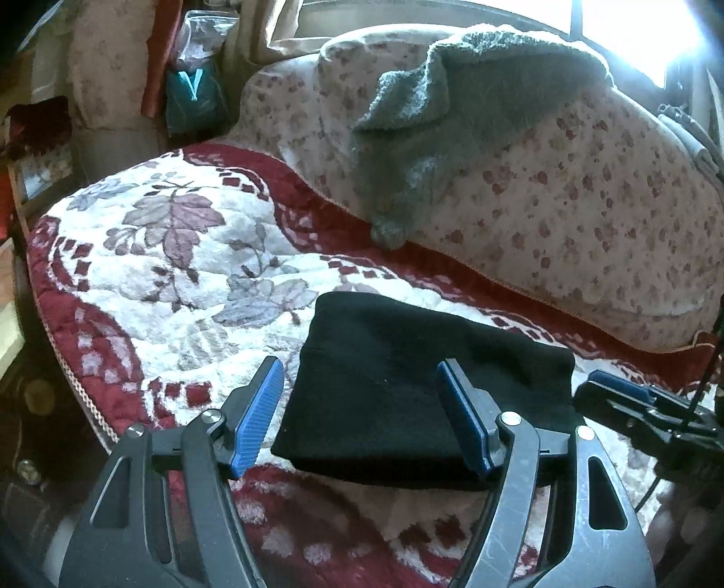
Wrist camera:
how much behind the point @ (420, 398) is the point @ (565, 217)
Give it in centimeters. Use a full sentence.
With the point @ (420, 398) set to zero depth, the point @ (565, 217) sits at 22.8 cm.
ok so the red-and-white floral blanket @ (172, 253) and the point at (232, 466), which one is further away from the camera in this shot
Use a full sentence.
Of the red-and-white floral blanket @ (172, 253) and the point at (232, 466), the one farther from the camera is the red-and-white floral blanket @ (172, 253).
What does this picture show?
Grippers with blue-padded jaws are positioned around a folded black cloth on a sofa covered with a patterned throw.
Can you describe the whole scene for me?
A sofa with a floral-patterned back is covered by a red and white quilted throw with leaf and flower designs, and a folded black cloth lies on top of it. A fuzzy grey-green cloth hangs over the sofa's back, with bright light coming through a window behind it. Dark gripper jaws with blue pads reach in from the bottom, and another similar gripper is at the right.
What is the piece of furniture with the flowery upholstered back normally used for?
Sitting or lounging on
